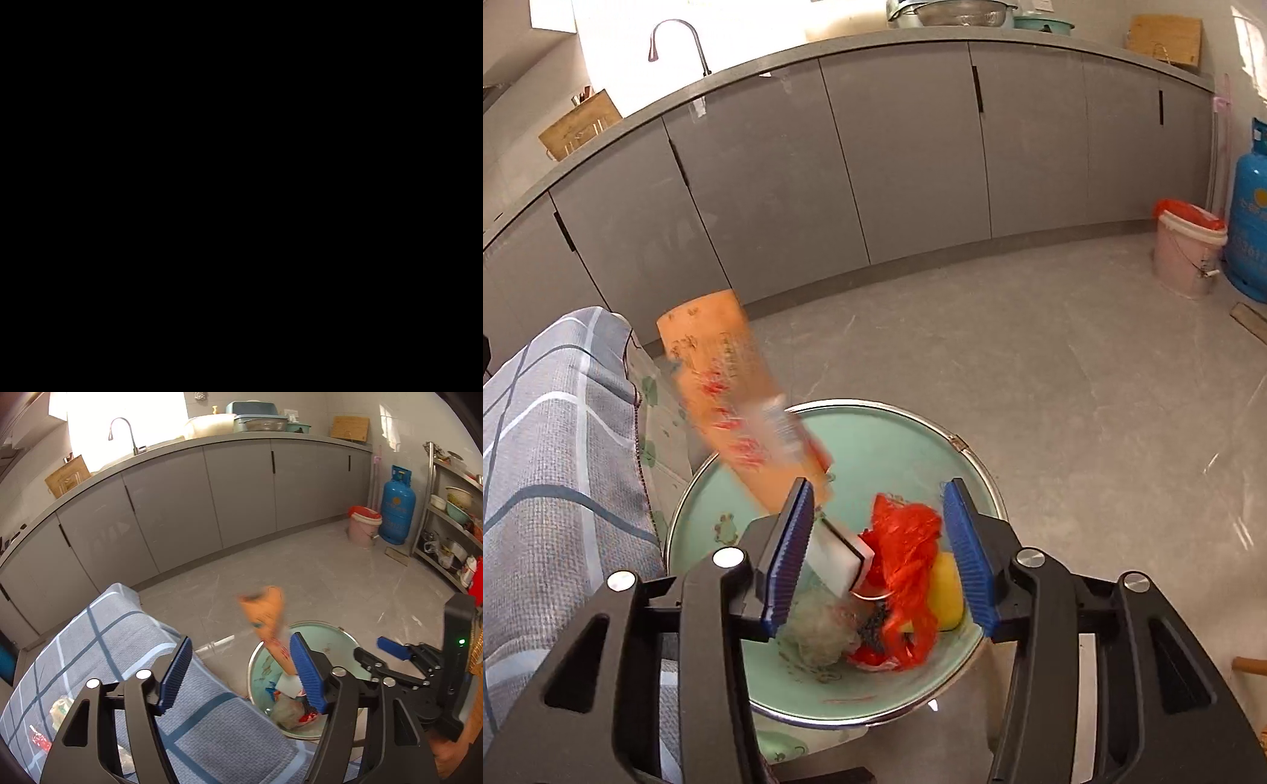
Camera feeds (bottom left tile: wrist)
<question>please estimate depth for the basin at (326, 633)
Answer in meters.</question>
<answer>0.330 metres</answer>
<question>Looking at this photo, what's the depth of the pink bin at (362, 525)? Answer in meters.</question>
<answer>1.025 metres</answer>
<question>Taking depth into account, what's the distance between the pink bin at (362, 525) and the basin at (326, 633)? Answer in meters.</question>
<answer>1.110 metres</answer>
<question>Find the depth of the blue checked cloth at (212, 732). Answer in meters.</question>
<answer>0.139 metres</answer>
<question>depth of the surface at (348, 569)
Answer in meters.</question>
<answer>1.013 metres</answer>
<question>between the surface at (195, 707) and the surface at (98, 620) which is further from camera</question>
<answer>The surface at (98, 620)</answer>
